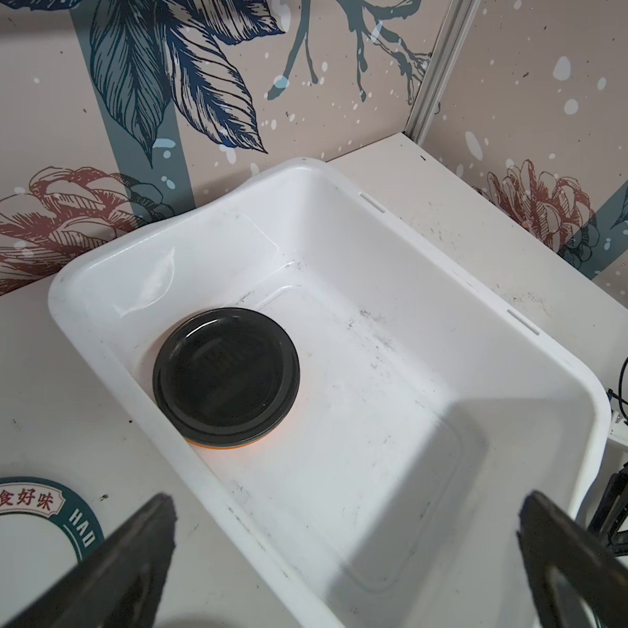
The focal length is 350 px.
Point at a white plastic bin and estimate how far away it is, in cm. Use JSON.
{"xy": [448, 413], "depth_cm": 45.3}
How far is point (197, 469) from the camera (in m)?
0.226
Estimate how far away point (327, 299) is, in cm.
50.5
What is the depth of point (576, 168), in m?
0.670
